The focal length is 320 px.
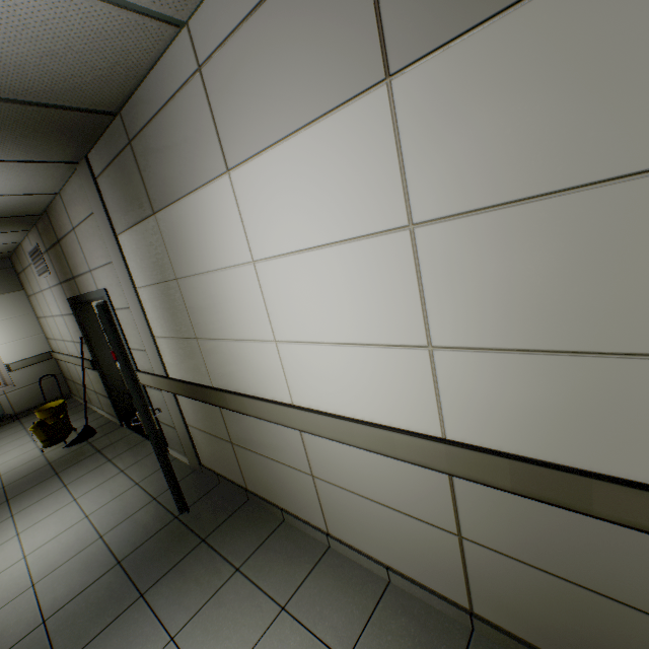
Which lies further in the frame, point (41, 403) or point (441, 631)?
point (41, 403)

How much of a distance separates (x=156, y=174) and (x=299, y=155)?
1.34 metres

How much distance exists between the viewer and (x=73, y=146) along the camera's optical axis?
258 centimetres

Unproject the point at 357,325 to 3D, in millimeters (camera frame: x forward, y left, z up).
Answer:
(1565, -159, -2)

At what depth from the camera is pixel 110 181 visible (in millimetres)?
2730

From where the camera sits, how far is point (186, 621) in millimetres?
2107

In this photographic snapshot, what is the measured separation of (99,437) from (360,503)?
494 cm

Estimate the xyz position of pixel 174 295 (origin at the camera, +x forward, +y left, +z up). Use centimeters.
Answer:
(267, 123, 24)

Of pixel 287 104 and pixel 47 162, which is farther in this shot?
pixel 47 162

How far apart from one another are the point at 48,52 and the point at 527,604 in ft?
11.3

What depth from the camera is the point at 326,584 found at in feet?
6.98

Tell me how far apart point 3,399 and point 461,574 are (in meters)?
9.05

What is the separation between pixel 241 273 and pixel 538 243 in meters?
1.54

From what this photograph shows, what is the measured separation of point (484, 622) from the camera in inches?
65.5

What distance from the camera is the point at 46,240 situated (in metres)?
4.64

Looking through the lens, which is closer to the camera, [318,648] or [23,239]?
[318,648]

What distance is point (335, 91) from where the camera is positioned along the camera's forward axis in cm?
125

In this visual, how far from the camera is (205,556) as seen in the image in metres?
2.55

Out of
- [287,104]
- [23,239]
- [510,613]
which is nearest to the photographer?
[287,104]

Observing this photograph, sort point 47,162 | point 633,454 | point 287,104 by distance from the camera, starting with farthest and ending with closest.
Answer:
point 47,162
point 287,104
point 633,454

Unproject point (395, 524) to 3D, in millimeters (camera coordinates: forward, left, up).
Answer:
(1871, -412, -1155)

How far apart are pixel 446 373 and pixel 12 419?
30.2ft

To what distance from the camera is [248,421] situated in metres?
2.58
